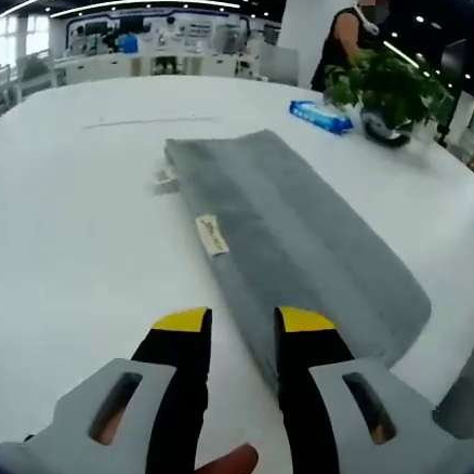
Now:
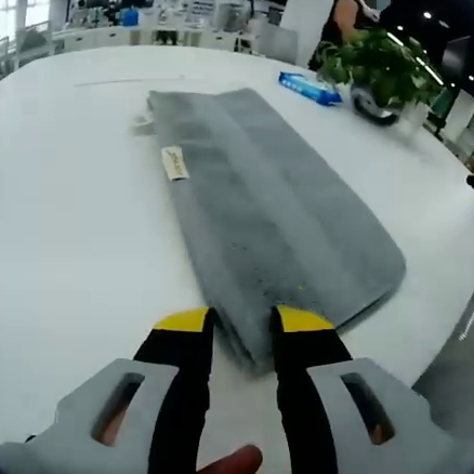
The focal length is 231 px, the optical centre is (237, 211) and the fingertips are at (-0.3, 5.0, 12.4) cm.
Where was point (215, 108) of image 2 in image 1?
[236, 154]
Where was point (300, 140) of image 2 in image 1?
[321, 182]
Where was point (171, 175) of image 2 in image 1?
[209, 249]
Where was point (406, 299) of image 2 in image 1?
[429, 337]
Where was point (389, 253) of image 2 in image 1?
[414, 297]
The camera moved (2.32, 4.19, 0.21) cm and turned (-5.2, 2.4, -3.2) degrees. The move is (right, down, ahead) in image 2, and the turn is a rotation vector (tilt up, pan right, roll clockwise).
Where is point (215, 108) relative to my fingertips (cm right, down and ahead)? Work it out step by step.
Match in image 1: (236, 154)
Lens distortion: too large to triangulate
Depth by eye ~ 28.9 cm
Right of the camera ~ -2.9 cm
Down from the camera ~ -14.0 cm
Offset = (right, down, depth) - fingertips = (-2.9, -14.0, 28.9) - (-0.3, 5.0, 12.4) = (-2.6, -19.0, 16.5) cm
Between the fingers? no
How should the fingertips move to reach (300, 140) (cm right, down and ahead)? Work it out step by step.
Match in image 1: (321, 182)
Lens distortion: too large to triangulate
Depth by eye ~ 27.9 cm
Right of the camera ~ 8.1 cm
Down from the camera ~ -9.2 cm
Offset = (right, down, depth) - fingertips = (8.1, -9.2, 27.9) - (-0.3, 5.0, 12.4) = (8.4, -14.2, 15.5) cm
Between the fingers? no
